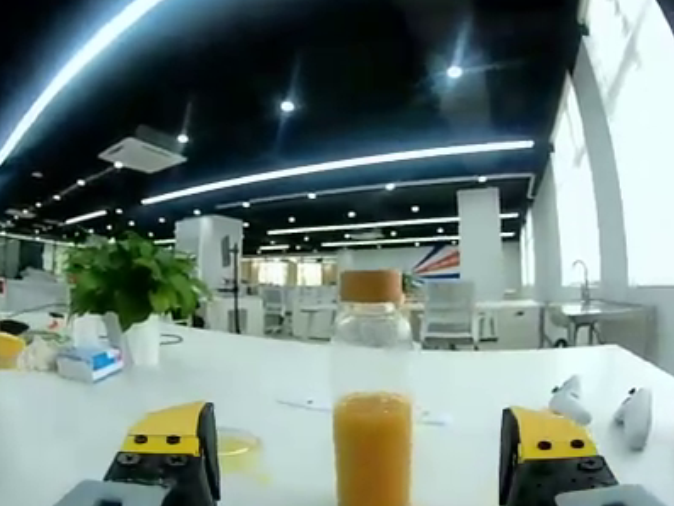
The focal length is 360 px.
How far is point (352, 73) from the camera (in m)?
3.05
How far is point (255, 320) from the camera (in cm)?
465.1
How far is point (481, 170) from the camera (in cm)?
476.7
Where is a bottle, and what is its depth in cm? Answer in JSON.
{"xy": [372, 348], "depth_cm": 25.7}
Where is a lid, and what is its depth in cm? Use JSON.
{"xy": [360, 286], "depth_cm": 26.8}
